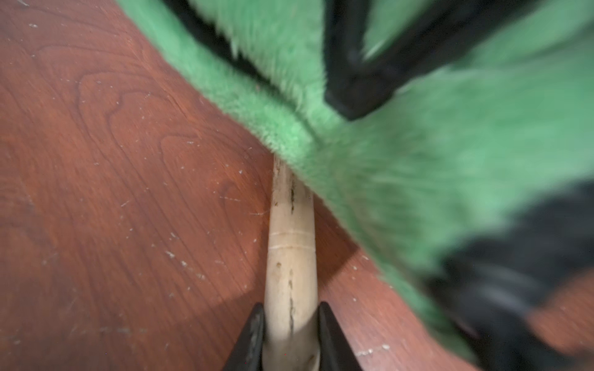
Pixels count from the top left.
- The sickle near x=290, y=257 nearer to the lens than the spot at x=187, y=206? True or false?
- True
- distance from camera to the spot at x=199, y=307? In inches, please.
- Approximately 3.9 inches
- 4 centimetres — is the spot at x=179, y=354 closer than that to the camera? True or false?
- False
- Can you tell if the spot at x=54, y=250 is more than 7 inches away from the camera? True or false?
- False
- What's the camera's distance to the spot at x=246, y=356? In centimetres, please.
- Approximately 6.5 centimetres
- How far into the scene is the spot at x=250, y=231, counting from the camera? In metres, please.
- Approximately 0.115 metres
